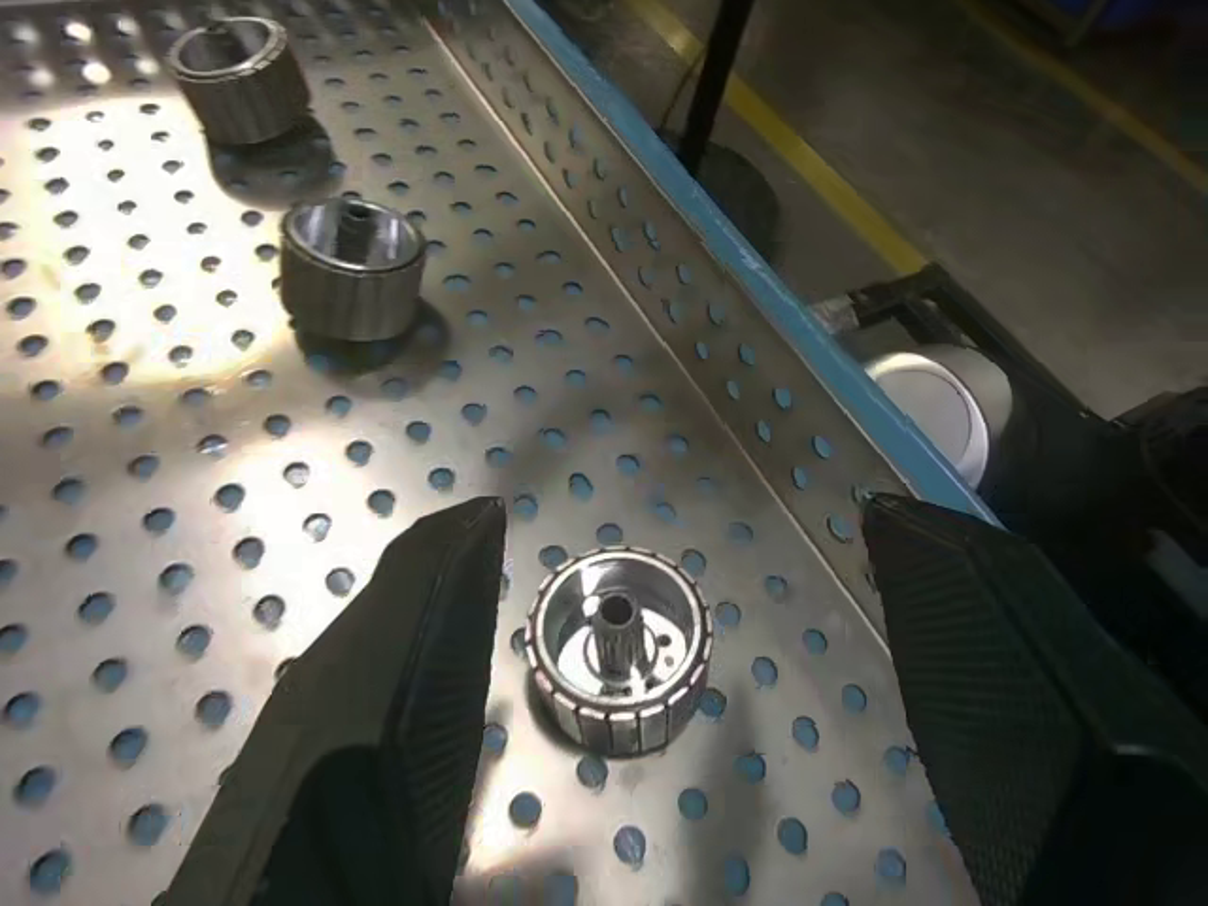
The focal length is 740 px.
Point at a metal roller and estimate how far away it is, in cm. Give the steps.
Location: (236, 70)
Edges: (189, 102), (293, 59)
Size in pixels = sqrt((293 - 189)^2 + (102 - 59)^2) = 113 px
Physical size: about 3.2 cm
Distance from the camera = focal length * physical size / size in pixels = 740 * 3.2 / 113 = 21.0 cm
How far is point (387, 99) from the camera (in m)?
0.238
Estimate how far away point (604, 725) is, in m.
0.137
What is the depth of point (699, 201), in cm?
19.7
